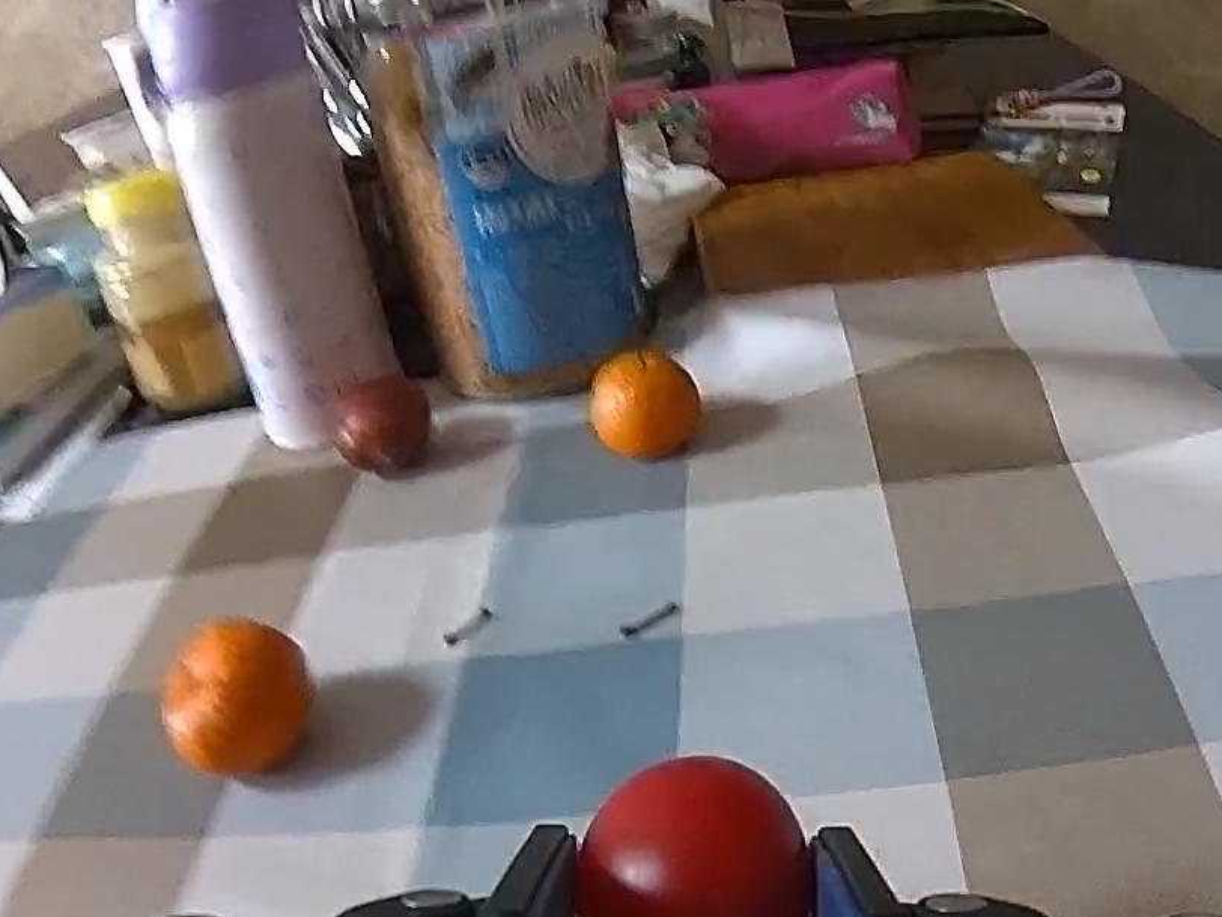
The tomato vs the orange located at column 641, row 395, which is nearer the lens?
The tomato.

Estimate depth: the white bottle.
0.357 m.

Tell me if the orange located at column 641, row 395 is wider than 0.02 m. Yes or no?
Yes.

